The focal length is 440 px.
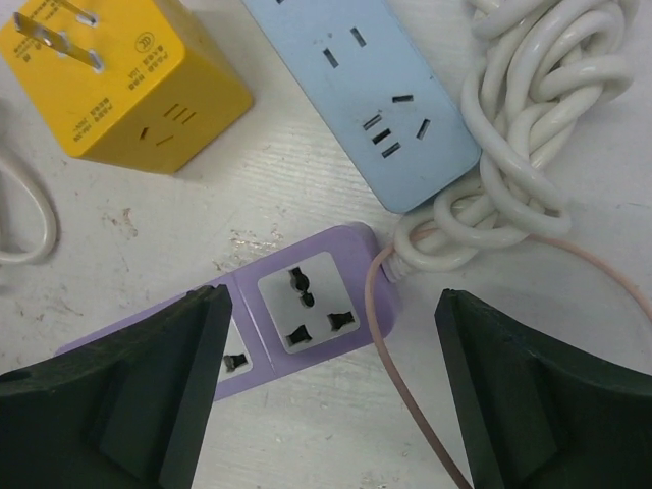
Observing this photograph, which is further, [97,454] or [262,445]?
[262,445]

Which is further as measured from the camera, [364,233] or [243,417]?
[243,417]

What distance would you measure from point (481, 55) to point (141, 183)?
0.172 m

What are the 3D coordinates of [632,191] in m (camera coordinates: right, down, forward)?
(0.128, -0.022, 0.178)

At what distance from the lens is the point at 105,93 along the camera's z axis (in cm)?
15.7

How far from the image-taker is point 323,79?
0.554 feet

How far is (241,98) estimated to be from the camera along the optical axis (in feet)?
0.645

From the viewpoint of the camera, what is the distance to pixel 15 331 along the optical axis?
0.248 meters

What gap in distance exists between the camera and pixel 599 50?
15.3 centimetres

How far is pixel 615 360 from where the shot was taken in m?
0.184

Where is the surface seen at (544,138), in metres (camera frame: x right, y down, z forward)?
(0.076, -0.037, 0.150)

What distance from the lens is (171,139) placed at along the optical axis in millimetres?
188

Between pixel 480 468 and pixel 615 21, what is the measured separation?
0.500 ft

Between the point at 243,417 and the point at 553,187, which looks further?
the point at 243,417

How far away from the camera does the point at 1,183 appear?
24.1 cm

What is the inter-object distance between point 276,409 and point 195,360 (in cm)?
11.0

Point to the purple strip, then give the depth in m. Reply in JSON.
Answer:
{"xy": [352, 250], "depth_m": 0.174}

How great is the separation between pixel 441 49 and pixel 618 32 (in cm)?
6.7
